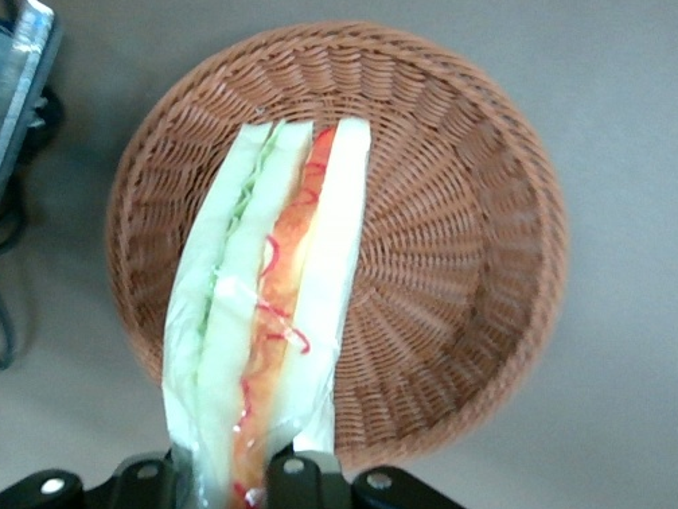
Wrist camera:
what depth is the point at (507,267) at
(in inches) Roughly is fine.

About 14 inches

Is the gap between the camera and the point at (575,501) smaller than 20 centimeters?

No

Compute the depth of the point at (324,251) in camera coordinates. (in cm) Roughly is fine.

About 14 centimeters

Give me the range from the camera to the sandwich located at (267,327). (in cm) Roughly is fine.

About 13 centimeters

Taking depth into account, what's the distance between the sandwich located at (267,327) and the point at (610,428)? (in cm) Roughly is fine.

About 39 centimeters

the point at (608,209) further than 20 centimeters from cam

Yes

